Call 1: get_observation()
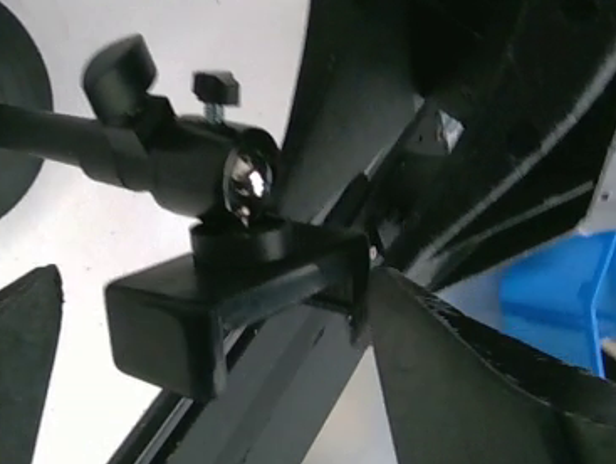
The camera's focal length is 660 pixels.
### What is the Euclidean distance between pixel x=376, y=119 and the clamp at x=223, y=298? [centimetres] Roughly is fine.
9

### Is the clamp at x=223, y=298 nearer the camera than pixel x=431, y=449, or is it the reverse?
pixel x=431, y=449

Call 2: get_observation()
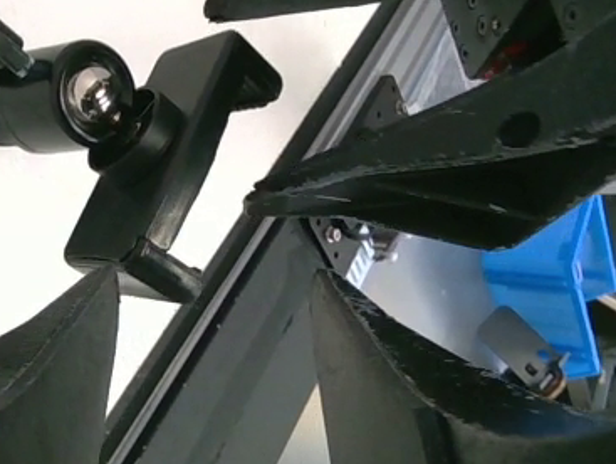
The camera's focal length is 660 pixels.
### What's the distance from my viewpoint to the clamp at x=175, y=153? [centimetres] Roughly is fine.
16

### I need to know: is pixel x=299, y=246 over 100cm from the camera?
no

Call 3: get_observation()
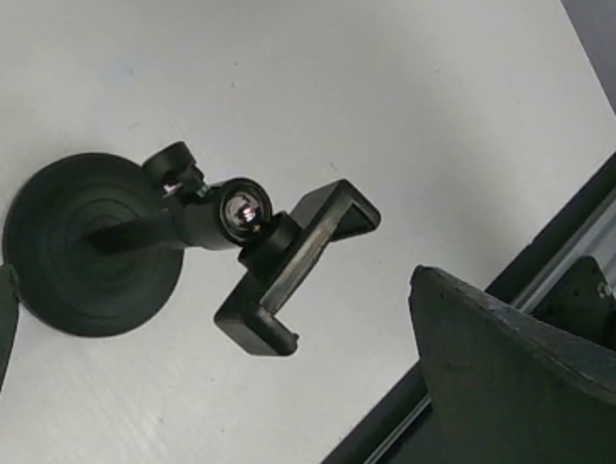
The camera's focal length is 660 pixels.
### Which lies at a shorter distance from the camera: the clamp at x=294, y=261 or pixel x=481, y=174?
clamp at x=294, y=261

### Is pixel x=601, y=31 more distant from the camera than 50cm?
yes

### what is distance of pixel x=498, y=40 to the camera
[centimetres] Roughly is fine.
65

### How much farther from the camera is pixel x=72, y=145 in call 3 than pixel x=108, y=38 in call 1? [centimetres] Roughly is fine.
5

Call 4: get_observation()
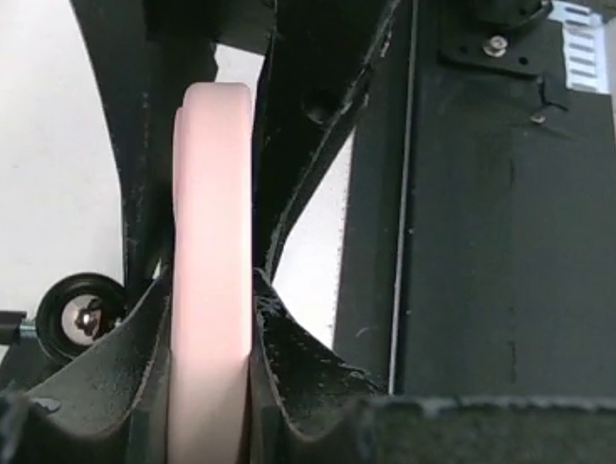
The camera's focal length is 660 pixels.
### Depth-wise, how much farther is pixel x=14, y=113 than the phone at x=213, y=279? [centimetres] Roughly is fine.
27

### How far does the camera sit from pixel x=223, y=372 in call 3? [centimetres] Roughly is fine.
44

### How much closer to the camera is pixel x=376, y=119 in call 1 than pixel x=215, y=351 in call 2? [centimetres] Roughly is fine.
24

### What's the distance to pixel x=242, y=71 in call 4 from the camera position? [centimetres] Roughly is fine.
41

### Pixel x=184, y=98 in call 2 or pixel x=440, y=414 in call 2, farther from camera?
pixel x=184, y=98 in call 2

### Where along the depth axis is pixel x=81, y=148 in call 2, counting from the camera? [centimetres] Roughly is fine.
16

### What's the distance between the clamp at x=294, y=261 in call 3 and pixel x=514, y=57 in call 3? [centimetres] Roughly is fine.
49

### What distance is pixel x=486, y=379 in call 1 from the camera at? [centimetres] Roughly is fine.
9

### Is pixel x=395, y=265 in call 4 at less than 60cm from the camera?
yes

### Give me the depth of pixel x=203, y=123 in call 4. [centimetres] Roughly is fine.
11

